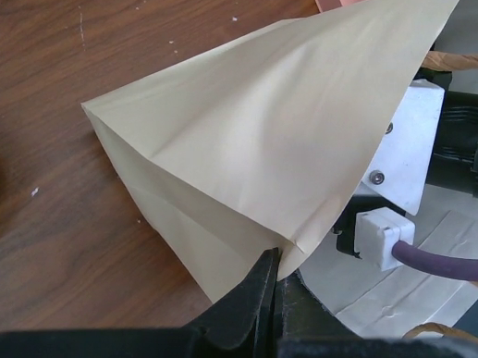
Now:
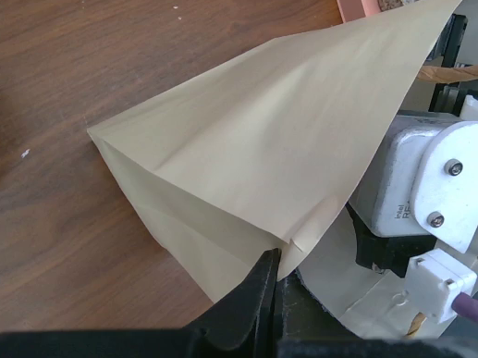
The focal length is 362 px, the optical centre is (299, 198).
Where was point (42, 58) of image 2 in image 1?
[48, 100]
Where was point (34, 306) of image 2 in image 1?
hidden
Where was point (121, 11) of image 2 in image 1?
[120, 50]
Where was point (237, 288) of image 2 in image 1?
on the gripper
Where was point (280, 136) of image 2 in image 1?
[281, 126]
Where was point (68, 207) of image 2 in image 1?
[79, 241]
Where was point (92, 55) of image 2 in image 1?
[95, 92]
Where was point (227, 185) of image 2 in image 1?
[233, 179]
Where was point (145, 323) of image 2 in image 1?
hidden
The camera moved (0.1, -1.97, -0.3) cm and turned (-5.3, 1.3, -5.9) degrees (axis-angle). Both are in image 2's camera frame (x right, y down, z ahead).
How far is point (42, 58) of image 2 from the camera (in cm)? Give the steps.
In image 1: (48, 100)
Lens distortion: small
With the camera's turn undone = (48, 100) rotated by (5.3, -1.3, 5.9) degrees = (41, 34)
Disparity in y = 34 - 58 = -24 px
Pixels from centre = 34 - 198 = -164 px
Depth = (focal length × move down - pixels from centre × move ahead) / disparity = (362 × (-1.97) - (-164) × (-0.3)) / (-24) = (-713.14 - 49.2) / (-24) = -762.34 / (-24) = 31.8 cm
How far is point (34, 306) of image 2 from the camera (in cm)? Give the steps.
In image 1: hidden, so can't triangulate
Depth ≈ 31.3 cm
